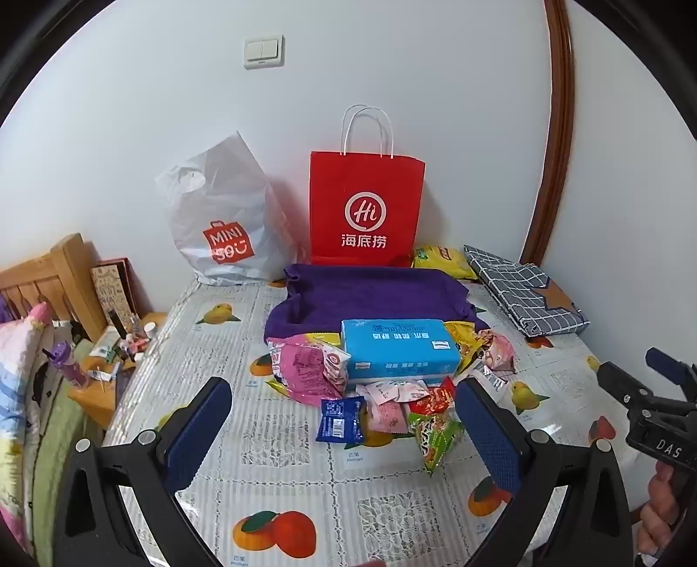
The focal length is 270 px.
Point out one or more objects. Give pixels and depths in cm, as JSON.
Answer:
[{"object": "fruit-print tablecloth", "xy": [305, 480], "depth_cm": 23.3}, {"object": "purple towel", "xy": [370, 292], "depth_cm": 54.2}]

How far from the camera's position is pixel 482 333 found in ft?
1.225

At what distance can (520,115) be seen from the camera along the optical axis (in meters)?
0.468

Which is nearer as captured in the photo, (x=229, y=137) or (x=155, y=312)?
(x=229, y=137)

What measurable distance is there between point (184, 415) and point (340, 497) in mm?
221

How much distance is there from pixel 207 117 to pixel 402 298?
0.600 meters

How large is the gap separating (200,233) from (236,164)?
0.162m

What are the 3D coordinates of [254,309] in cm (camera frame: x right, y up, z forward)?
(-16.6, -1.2, 48.4)

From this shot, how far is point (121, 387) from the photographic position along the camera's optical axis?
0.471 m

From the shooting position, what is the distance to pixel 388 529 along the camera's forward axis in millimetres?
189

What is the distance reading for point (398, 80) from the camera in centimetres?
43.5

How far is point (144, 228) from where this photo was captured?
0.575 meters

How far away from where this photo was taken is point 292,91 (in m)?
0.438

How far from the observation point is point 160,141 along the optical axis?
17.63 inches

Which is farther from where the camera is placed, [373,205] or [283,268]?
[283,268]

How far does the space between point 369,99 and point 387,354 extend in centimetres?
52.9

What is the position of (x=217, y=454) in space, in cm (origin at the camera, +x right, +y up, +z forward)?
(-14.2, -17.1, 24.5)

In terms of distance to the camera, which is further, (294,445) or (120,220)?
(120,220)
